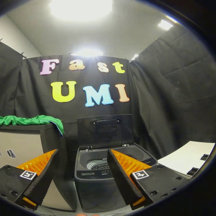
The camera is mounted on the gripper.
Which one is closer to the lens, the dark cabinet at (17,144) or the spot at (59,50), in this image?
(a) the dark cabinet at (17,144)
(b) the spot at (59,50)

a

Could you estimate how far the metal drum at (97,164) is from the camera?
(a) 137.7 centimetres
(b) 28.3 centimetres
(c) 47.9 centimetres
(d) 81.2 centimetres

c

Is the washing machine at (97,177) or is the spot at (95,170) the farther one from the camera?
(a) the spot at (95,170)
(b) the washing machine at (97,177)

a

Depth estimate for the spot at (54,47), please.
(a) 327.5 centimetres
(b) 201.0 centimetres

b

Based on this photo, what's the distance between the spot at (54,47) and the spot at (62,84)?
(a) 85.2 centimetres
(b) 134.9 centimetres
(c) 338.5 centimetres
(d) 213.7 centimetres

d

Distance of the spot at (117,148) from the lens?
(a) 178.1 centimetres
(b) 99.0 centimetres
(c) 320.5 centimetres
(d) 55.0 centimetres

d

